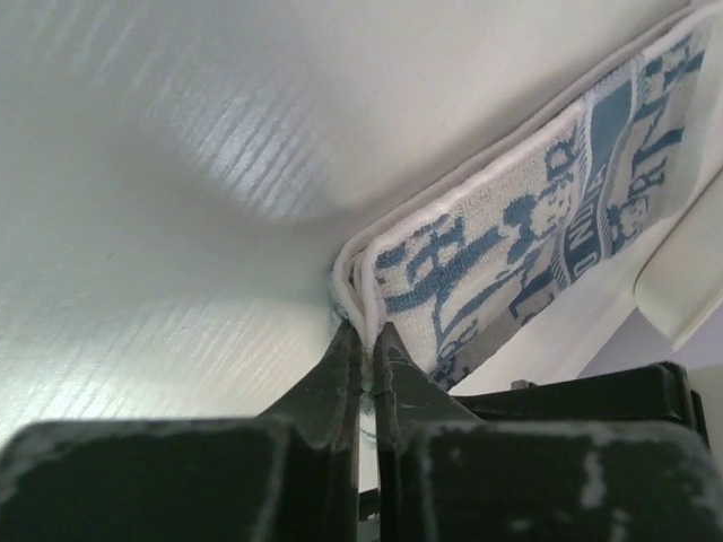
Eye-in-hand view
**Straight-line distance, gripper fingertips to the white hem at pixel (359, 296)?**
1.2 centimeters.

